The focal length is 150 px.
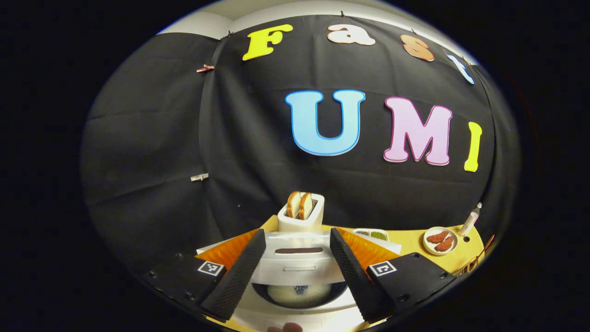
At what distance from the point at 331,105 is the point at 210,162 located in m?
0.69

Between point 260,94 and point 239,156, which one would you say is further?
point 239,156

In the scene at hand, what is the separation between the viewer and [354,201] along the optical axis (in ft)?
1.92

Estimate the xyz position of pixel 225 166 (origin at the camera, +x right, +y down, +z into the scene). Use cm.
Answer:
(-37.1, -1.7, 72.4)

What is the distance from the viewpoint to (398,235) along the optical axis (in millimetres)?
450

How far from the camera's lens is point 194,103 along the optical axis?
597mm

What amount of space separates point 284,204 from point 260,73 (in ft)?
2.37

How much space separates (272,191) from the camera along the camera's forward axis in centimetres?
68.8

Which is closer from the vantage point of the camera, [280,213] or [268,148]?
[280,213]

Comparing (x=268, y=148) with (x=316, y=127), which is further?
(x=268, y=148)

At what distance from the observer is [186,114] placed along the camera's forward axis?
573 millimetres

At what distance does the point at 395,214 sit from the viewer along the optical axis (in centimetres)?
53.8

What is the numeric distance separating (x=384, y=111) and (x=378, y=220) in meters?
0.54

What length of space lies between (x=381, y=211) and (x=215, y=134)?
93.1 cm

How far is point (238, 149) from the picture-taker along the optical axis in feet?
2.22

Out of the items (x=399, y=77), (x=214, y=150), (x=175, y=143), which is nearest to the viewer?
(x=399, y=77)

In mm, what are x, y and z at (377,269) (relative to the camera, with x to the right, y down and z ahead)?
(51, 71, 60)

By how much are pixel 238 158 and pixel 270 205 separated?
0.31 metres

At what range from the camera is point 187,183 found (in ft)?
2.05

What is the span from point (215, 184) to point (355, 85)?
0.88 m

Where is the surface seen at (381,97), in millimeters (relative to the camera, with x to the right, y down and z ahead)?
(337, -315, 437)

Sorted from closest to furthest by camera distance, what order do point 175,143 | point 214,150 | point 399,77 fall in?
point 399,77 < point 175,143 < point 214,150

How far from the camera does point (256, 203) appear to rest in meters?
0.73
